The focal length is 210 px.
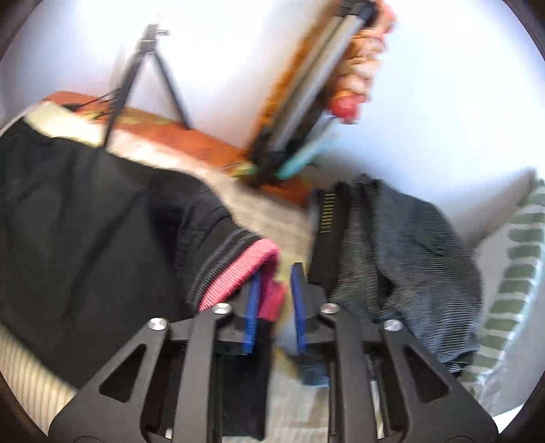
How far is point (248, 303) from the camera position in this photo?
81 mm

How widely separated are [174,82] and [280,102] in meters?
0.212

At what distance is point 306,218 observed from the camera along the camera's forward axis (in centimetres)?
33.3

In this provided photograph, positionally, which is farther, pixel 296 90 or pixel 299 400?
pixel 296 90

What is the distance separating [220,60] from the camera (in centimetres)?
25.5

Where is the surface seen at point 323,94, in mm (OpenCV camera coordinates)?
(61, -151, 217)

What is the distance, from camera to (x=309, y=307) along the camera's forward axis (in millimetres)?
78

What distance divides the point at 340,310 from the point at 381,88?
0.318 metres

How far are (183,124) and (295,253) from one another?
0.303 metres

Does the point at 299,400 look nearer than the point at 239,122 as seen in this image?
Yes

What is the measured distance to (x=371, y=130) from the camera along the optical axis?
298 mm

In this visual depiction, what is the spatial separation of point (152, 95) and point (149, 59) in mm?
89

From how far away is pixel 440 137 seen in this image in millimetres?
260

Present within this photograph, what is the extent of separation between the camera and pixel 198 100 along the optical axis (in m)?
0.311

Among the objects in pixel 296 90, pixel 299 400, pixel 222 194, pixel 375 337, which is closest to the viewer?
pixel 375 337

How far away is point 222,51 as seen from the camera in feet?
0.801

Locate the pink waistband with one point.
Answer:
(238, 276)

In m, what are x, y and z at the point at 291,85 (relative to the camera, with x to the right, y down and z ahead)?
(0.024, -0.168, 0.224)
